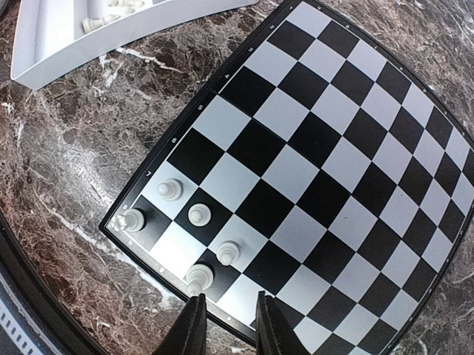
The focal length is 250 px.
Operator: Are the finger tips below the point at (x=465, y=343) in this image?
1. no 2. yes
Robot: 1
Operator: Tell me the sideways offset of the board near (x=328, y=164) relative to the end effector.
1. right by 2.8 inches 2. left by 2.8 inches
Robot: 1
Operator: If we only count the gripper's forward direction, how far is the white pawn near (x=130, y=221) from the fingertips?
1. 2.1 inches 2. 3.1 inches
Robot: 2
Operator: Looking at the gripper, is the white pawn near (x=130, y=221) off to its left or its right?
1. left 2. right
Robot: 1
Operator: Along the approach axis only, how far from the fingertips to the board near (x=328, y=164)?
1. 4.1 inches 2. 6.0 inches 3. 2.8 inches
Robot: 1
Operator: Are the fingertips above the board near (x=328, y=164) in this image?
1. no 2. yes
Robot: 1
